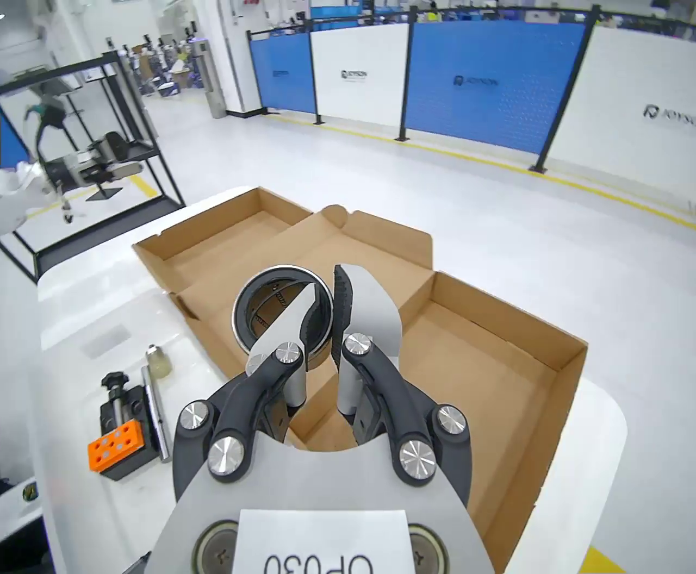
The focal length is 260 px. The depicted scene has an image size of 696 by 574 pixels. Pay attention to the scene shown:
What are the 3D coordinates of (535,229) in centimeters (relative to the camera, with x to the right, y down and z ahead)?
(136.1, -35.1, 167.6)

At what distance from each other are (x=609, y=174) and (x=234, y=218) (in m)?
2.93

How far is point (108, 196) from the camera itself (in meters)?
2.42

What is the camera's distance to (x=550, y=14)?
5.526 feet

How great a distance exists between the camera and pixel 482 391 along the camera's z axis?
340mm

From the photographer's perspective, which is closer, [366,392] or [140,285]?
[366,392]

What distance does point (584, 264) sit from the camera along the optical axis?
4.644ft

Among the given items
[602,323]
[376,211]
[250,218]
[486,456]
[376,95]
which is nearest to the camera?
[486,456]

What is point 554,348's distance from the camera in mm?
335

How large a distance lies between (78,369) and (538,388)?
629 mm

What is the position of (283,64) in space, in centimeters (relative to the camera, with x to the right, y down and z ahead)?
(-66.7, -304.2, 356.6)

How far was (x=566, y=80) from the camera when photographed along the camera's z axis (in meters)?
1.83

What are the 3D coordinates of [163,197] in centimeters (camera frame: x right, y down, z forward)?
(-106.5, -53.8, 166.8)

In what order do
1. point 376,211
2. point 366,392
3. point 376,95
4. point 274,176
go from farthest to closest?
point 376,95
point 274,176
point 376,211
point 366,392

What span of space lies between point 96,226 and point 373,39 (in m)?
3.12

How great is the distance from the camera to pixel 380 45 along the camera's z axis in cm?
265.1

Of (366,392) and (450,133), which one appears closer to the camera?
(366,392)

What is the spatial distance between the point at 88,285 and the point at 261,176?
2.29 metres

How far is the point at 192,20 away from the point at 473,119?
4488mm

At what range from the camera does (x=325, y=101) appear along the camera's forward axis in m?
3.49

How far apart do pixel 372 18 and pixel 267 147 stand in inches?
71.67

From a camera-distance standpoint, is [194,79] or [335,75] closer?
[335,75]

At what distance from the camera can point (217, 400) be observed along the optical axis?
0.08 metres
